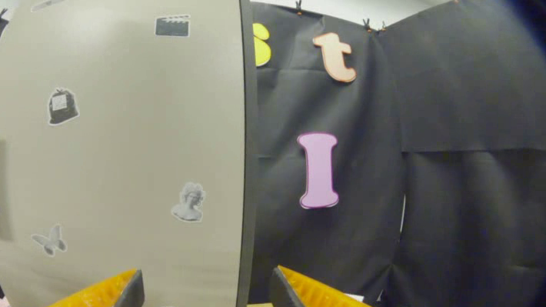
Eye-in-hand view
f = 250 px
<question>Along the viewing direction, how far away is the spot at pixel [358, 171], in cm?</question>
<answer>86.6</answer>
<question>Which one is more distant from the lens: the spot at pixel [401, 191] or the spot at pixel [337, 276]?</question>
<answer>spot at pixel [401, 191]</answer>
<question>What's farther from the viewpoint: the spot at pixel [271, 183] or the spot at pixel [404, 162]?</question>
<answer>spot at pixel [404, 162]</answer>
<question>Could you estimate how far the spot at pixel [311, 91] is from the camera, in cm?</question>
<answer>91.1</answer>
<question>What's the depth to the spot at pixel [292, 165], in cm?</question>
<answer>81.2</answer>
